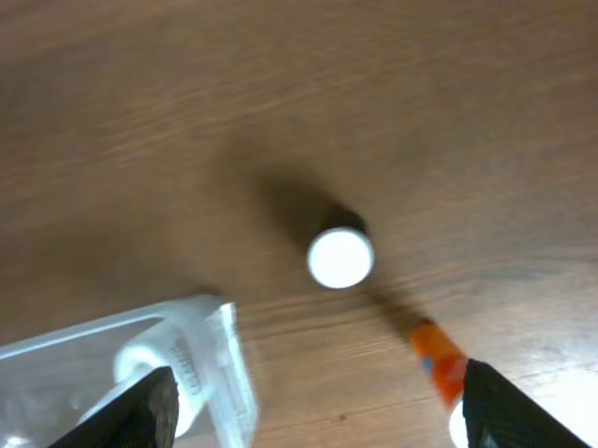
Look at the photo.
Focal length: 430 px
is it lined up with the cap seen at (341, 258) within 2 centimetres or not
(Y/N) N
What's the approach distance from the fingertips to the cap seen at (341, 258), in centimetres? Approximately 12.1 centimetres
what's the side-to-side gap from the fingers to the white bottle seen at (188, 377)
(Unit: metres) Left 0.067 metres
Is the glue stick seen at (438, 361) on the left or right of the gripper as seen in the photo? Right
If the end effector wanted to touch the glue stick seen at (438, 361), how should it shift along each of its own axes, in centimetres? Right 8.0 centimetres, down 10.4 centimetres and forward 13.0 centimetres
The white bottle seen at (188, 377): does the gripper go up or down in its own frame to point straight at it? Down
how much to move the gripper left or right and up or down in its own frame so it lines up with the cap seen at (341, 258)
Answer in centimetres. Right 1.8 centimetres and down 3.0 centimetres
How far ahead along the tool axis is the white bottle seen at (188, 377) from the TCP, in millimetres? Approximately 117 millimetres
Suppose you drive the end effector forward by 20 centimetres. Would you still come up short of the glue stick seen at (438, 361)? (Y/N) N
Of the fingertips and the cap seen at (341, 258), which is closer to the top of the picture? The cap seen at (341, 258)
